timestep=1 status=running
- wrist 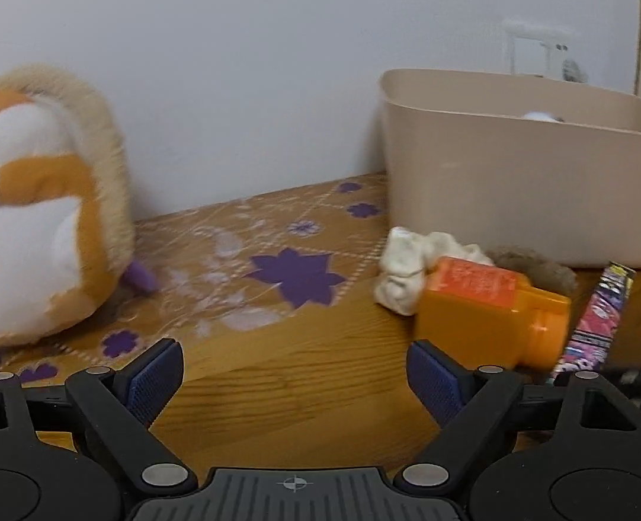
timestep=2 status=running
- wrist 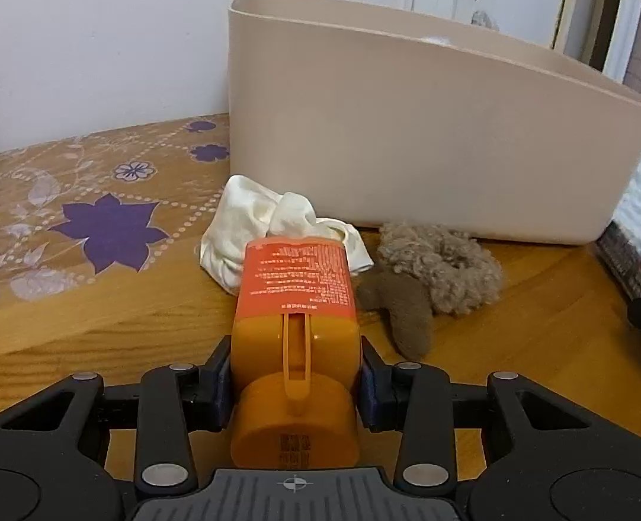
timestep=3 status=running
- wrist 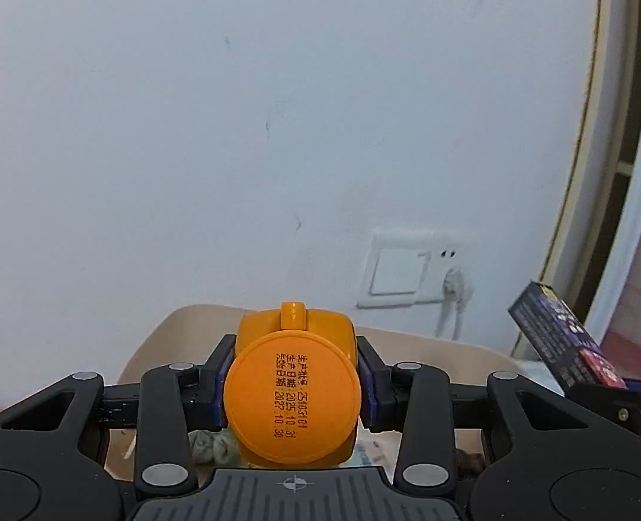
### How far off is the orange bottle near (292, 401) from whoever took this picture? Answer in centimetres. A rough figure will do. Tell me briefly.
Depth: 10 cm.

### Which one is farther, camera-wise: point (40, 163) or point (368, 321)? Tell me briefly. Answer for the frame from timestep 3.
Looks like point (368, 321).

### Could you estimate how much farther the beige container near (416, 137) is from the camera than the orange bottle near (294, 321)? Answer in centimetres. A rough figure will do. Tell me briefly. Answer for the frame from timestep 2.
10 cm more distance.

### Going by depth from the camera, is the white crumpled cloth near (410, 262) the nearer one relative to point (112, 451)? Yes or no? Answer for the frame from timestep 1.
No

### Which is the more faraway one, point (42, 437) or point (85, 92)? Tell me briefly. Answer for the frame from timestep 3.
I'd go with point (85, 92).

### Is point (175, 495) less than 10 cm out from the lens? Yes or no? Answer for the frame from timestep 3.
Yes

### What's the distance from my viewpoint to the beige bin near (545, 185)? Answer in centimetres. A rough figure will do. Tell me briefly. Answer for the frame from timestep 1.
Roughly 26 cm from the viewpoint.

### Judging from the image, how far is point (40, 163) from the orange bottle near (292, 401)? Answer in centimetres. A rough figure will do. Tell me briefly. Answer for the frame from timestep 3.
Around 28 cm.

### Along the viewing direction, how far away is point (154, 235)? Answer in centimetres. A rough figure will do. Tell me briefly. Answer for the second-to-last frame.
It's 24 cm away.

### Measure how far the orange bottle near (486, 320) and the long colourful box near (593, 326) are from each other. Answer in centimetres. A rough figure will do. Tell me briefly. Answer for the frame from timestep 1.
It comes to 8 cm.

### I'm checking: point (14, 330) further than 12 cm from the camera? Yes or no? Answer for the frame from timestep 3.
Yes

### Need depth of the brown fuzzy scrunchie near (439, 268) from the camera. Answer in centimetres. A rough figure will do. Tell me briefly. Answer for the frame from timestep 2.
It's 21 cm away.

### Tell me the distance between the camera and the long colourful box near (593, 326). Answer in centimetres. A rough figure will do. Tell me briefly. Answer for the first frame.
Looks like 22 cm.

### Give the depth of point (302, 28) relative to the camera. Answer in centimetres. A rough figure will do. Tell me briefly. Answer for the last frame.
I'd estimate 33 cm.

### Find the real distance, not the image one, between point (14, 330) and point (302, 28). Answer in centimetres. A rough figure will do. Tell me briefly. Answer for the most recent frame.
Around 35 cm, point to point.

